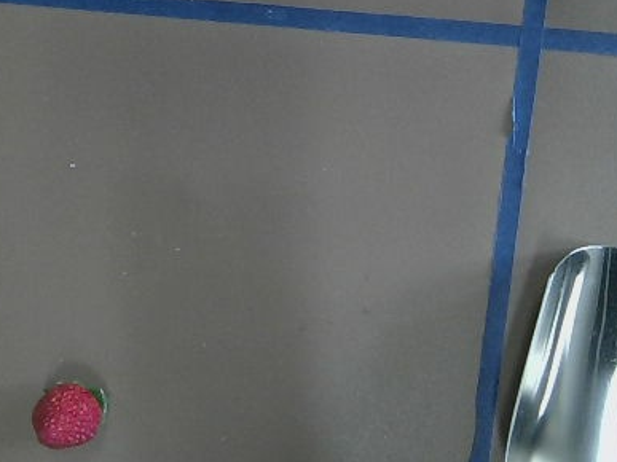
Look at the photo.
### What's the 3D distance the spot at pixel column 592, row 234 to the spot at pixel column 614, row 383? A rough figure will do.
7 centimetres

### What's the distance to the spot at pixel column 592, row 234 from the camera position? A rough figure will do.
35 centimetres

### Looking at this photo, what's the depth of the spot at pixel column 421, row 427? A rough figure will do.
37 centimetres

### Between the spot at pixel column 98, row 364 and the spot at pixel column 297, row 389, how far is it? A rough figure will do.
10 centimetres

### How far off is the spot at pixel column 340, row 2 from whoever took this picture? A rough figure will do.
34 centimetres

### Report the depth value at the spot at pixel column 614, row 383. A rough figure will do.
34 centimetres

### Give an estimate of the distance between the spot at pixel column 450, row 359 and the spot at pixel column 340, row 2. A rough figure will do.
18 centimetres

